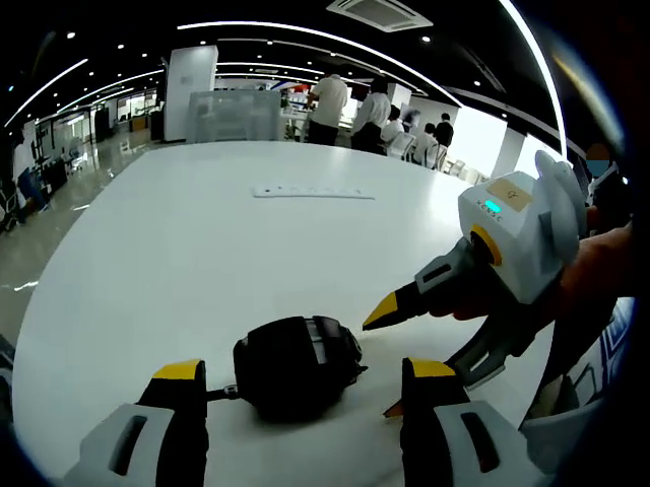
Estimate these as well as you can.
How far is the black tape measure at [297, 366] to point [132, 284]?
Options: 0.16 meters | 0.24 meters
0.24 meters
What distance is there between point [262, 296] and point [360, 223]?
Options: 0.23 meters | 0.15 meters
0.23 meters
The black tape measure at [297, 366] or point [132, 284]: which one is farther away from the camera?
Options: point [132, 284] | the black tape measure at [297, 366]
point [132, 284]
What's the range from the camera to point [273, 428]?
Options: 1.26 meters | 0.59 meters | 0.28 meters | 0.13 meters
0.13 meters
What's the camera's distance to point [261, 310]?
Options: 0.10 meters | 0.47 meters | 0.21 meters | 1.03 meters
0.21 meters
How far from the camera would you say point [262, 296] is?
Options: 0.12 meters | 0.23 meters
0.23 meters
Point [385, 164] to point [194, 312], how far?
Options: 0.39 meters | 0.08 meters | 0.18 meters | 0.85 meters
0.85 meters
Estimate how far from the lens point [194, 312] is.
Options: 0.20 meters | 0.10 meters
0.20 meters
